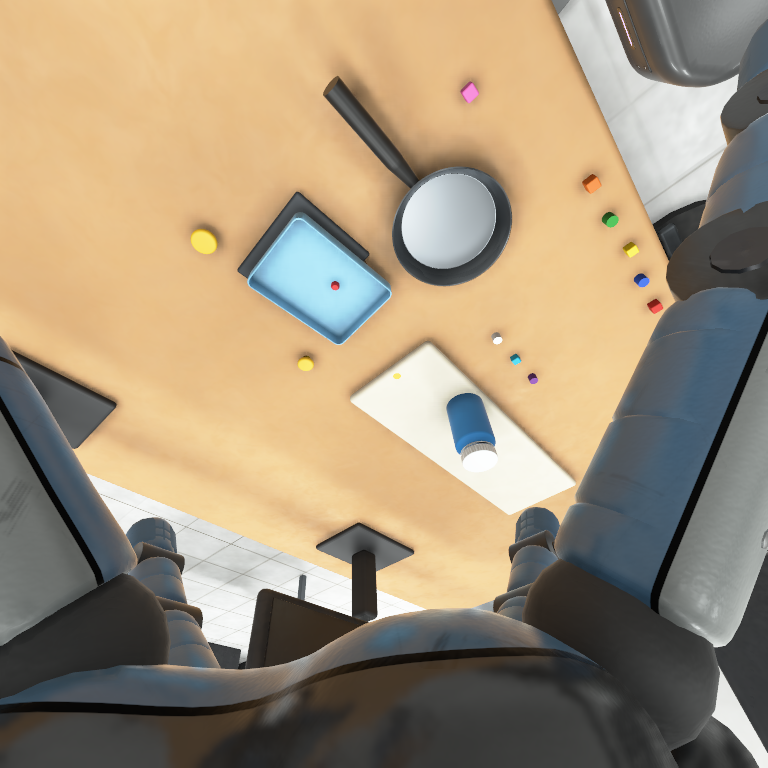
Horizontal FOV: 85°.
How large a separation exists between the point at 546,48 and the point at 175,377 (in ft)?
2.180

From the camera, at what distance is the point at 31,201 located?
496mm

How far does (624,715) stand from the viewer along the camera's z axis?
1.11 inches

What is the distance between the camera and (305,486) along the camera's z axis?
910 millimetres

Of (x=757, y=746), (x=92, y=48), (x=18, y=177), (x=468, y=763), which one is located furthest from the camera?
(x=757, y=746)

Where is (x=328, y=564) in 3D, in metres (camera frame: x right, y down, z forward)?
(-0.155, 0.506, 1.161)

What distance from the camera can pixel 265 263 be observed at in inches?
21.78

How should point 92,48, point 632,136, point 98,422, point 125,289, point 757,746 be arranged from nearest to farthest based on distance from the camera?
point 92,48 < point 125,289 < point 98,422 < point 632,136 < point 757,746

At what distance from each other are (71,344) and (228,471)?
0.366 meters

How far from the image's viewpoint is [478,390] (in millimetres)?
725

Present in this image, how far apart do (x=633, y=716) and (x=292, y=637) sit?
2.989 ft

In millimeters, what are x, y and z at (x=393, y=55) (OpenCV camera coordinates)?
(10, -335, 423)

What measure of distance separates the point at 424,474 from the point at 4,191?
0.799m

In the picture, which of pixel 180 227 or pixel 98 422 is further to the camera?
pixel 98 422

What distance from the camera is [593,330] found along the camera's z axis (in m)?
0.670

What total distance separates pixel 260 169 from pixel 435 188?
0.686 feet

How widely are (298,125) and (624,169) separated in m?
0.395

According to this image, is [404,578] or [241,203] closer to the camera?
[241,203]

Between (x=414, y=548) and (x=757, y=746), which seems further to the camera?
(x=757, y=746)

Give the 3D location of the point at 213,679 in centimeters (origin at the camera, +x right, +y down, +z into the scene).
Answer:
(-1.6, 2.8, 3.9)

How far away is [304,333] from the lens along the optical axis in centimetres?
64.3

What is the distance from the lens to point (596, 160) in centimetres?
50.0

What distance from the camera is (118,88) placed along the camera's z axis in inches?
16.88
